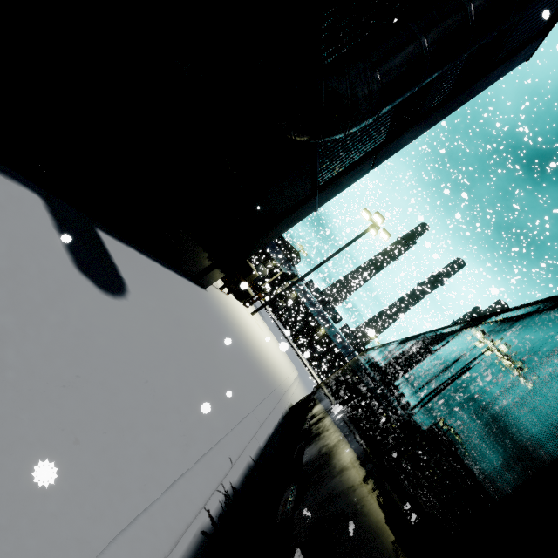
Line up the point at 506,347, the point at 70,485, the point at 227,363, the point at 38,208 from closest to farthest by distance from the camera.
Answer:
the point at 70,485 → the point at 506,347 → the point at 38,208 → the point at 227,363

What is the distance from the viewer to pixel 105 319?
3375 mm

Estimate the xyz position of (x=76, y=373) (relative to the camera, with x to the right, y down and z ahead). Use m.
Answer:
(-1.81, 0.85, 2.49)

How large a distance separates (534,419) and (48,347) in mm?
3297

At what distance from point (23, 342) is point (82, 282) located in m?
1.37

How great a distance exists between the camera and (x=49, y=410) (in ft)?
6.73

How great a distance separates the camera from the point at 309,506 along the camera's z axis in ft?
6.21

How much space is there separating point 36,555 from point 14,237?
2.78 meters

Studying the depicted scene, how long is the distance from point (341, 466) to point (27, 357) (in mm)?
2586

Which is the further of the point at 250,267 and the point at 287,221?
the point at 250,267

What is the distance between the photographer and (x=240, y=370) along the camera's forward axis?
719 centimetres

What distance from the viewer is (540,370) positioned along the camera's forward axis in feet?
4.91

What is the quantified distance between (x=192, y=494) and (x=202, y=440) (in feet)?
2.76

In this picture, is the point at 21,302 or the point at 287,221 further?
the point at 287,221

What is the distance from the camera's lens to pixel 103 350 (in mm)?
2990

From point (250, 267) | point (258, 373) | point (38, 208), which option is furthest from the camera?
point (250, 267)

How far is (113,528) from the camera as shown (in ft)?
6.29

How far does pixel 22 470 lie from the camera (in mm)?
1669

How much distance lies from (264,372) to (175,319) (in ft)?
17.0

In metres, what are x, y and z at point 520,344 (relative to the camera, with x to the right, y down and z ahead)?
(1.69, 0.46, 1.96)

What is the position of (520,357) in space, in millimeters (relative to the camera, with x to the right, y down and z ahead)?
(1550, 500, 1787)

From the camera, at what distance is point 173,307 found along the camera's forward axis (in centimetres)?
581

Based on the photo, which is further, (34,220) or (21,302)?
(34,220)
